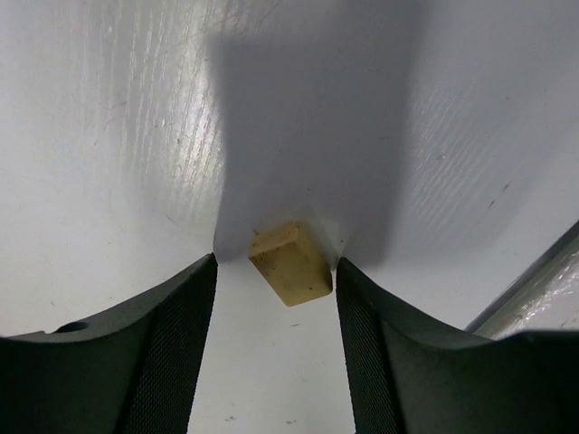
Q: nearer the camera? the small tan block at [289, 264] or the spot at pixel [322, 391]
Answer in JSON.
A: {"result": "small tan block at [289, 264]"}
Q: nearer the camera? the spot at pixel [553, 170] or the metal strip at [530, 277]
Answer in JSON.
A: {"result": "spot at pixel [553, 170]"}
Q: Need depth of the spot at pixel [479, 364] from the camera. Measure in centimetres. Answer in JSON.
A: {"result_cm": 4.2}
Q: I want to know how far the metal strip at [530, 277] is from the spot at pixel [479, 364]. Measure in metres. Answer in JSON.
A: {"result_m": 0.132}
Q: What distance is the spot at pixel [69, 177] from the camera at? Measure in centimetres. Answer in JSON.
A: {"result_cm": 13.6}
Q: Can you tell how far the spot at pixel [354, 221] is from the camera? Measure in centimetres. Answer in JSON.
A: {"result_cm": 13.8}
